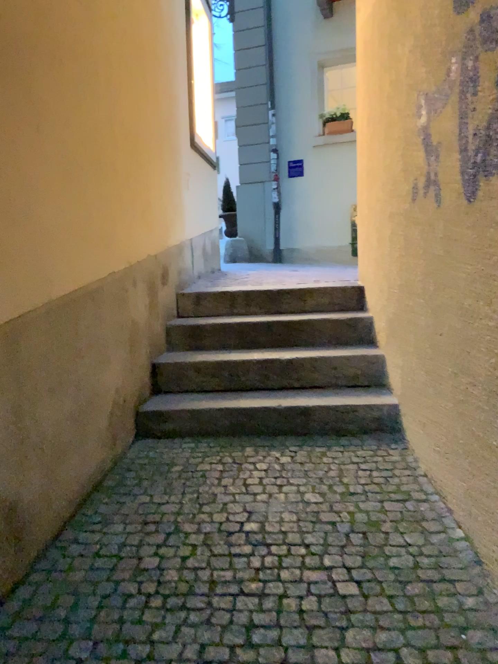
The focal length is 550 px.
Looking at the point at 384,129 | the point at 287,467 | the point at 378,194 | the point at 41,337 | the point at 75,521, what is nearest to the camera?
the point at 41,337

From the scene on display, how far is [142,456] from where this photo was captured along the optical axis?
2547 mm

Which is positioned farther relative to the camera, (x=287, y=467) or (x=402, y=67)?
(x=402, y=67)

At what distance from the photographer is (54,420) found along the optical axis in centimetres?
182

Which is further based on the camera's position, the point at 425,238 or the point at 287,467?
the point at 287,467

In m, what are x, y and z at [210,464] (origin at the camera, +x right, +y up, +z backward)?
(-0.17, -0.62, -2.44)

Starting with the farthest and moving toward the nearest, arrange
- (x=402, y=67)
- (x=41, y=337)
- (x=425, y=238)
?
(x=402, y=67) → (x=425, y=238) → (x=41, y=337)

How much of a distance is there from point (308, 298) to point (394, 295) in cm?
92

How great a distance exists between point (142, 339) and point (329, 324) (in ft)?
3.86

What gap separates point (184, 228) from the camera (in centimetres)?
388

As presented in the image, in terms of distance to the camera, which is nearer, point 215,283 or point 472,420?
point 472,420

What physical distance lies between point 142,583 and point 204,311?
2.20 metres

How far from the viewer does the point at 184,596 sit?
5.05 ft

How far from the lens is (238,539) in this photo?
1.82m

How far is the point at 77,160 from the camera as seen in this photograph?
205 centimetres

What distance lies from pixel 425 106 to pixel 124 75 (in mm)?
1390

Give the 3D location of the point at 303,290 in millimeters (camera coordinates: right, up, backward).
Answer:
(373, 230, -3707)

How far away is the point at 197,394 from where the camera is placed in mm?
2965

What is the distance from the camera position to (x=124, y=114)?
258 cm

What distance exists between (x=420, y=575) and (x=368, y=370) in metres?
1.50

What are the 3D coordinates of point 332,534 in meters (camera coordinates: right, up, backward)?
(0.28, -0.69, -1.83)

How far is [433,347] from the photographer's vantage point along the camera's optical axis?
2092 mm

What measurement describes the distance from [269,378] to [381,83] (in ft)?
5.32
